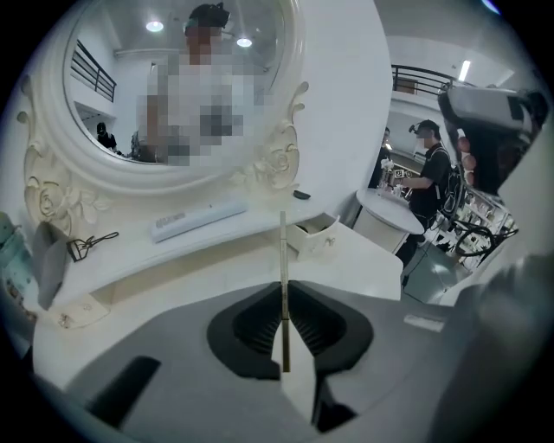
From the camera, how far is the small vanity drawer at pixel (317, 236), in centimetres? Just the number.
27.7
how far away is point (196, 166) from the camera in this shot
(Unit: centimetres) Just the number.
21.1
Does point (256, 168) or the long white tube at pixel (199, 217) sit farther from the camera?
point (256, 168)
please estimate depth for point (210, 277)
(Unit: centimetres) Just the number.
22.8
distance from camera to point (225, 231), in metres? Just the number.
0.213
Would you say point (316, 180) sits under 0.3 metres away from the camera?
No.
